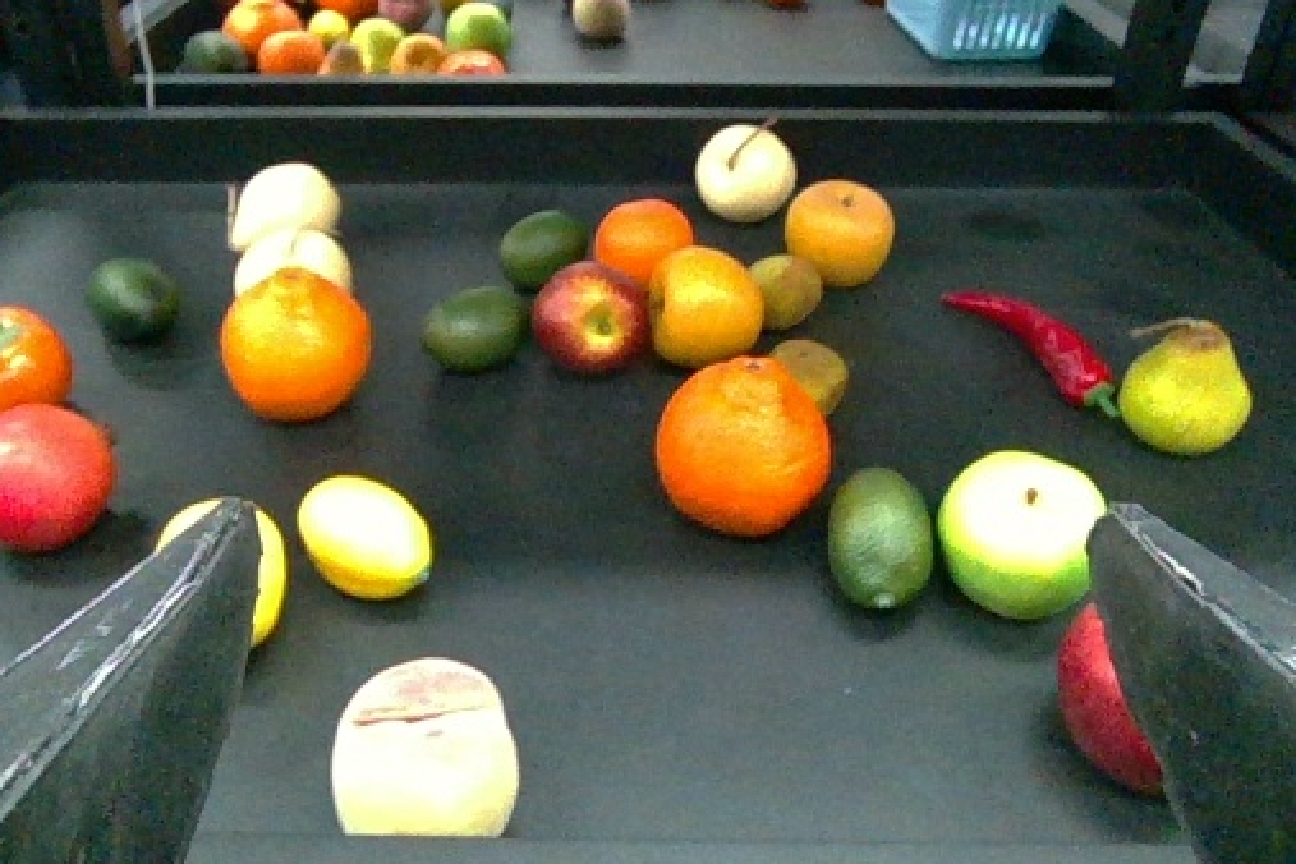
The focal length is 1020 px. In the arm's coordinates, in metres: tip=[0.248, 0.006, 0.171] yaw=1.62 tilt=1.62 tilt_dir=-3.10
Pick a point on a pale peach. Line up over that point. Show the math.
Pale peach: at (425, 745)
Going straight down, the gripper lands: below the picture
Offset right in the picture ≈ -0.079 m
Offset up in the picture ≈ 0.207 m
Picture right, in the arm's axes = (cos(yaw), sin(yaw)) = (cos(1.62), sin(1.62)) = (-0.049, 0.999)
Picture up, in the arm's axes = (-sin(yaw), cos(yaw)) = (-0.999, -0.049)
Move = offset right * picture right + offset up * picture up = -0.079 * (-0.049, 0.999) + 0.207 * (-0.999, -0.049) = (-0.203, -0.089) m
New position = tip + move = (0.248, 0.006) + (-0.203, -0.089) = (0.045, -0.083) m
Length of the move = sqrt((-0.203)^2 + (-0.089)^2) = 0.222 m
Lined up to begin with (within 0.02 m)? 0.222 >= 0.02, so no
